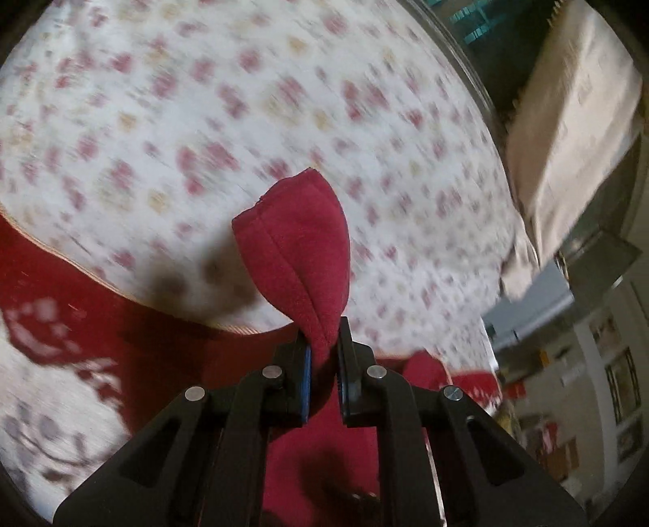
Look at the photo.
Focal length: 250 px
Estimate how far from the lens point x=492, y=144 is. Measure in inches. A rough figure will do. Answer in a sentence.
Its depth is about 15 in.
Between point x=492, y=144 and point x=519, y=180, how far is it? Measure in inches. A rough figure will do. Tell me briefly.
~12 in
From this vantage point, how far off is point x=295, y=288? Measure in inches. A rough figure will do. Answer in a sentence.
I'd estimate 4 in.
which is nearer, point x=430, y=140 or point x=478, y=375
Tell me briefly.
Should be point x=430, y=140.
